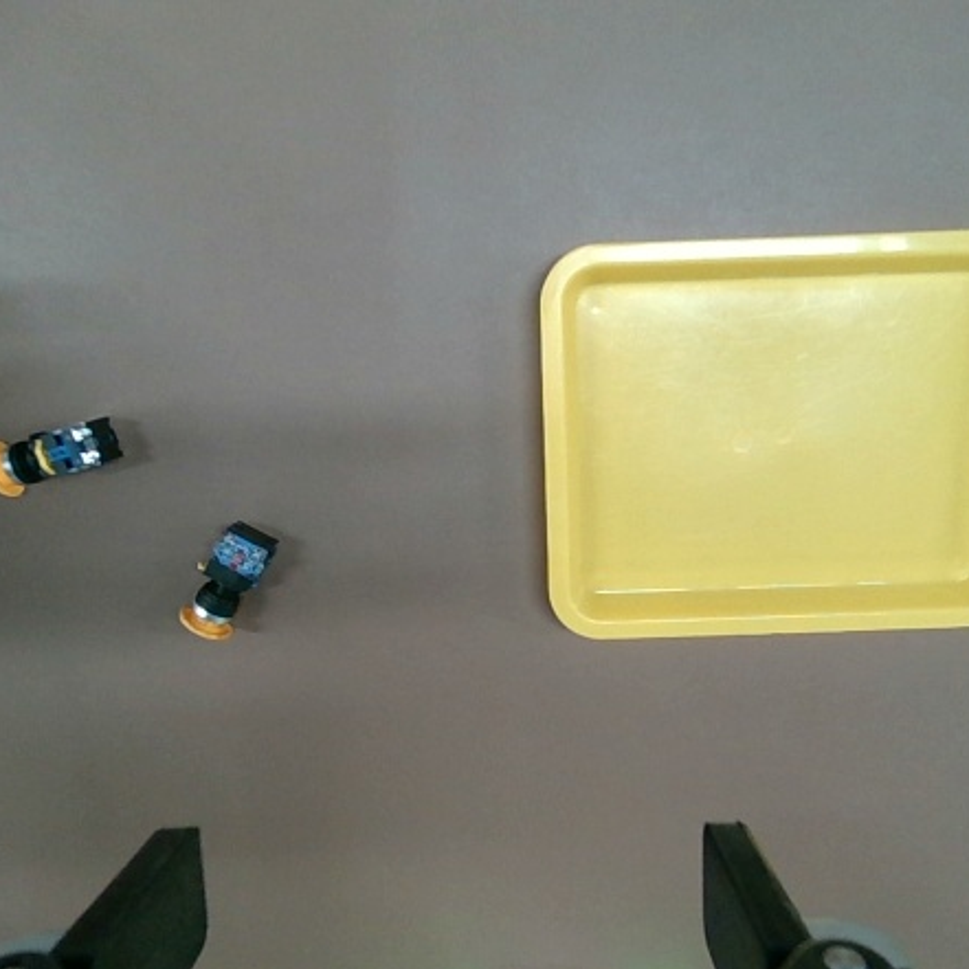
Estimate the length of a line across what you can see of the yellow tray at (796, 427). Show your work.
Actual span ≈ 26.4 cm
Opposite edges: (800, 239), (814, 630)
Span in the image = √((814 − 800)² + (630 − 239)²) = 391 px
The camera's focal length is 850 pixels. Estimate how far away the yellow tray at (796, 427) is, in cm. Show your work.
Depth = focal length × actual span ÷ span in the image = 850 × 26.4 ÷ 391 = 57.4 cm
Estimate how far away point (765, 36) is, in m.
0.525
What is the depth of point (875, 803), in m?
0.661
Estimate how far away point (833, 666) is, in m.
0.632
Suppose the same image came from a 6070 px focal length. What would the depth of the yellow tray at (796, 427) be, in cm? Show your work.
Depth = focal length × actual span ÷ span in the image = 6070 × 26.4 ÷ 391 = 409.8 cm
